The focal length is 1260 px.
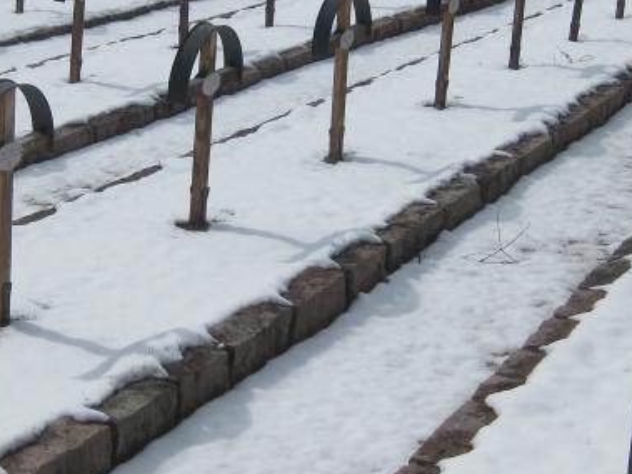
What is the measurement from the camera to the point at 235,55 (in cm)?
718

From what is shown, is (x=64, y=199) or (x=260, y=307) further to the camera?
(x=64, y=199)

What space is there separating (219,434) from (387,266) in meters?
2.00

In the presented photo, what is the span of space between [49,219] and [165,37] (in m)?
5.87

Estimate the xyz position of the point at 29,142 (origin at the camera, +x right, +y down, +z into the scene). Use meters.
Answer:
(-1.89, -0.62, 8.22)

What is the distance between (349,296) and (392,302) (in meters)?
0.24

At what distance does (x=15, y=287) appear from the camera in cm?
593

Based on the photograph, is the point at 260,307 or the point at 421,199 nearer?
the point at 260,307

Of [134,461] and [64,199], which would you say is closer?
[134,461]

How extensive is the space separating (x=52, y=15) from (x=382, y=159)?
6.68 metres

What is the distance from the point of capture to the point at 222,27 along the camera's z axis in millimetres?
6993

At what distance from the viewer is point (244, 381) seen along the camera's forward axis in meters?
5.58

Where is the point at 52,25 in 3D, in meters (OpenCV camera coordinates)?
(-2.81, -2.25, 13.28)

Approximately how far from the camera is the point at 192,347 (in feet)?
17.6

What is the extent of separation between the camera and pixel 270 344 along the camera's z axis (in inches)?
227

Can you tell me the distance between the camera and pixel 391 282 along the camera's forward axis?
22.3ft

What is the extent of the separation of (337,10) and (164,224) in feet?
7.69

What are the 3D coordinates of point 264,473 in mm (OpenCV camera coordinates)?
(-198, 897, 4852)

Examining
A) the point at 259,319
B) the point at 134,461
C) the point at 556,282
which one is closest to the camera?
the point at 134,461

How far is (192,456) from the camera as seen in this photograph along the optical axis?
4.92 meters

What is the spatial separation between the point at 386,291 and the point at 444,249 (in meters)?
0.78

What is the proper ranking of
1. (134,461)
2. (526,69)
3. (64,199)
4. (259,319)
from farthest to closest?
(526,69), (64,199), (259,319), (134,461)

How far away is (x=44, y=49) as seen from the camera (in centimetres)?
1252
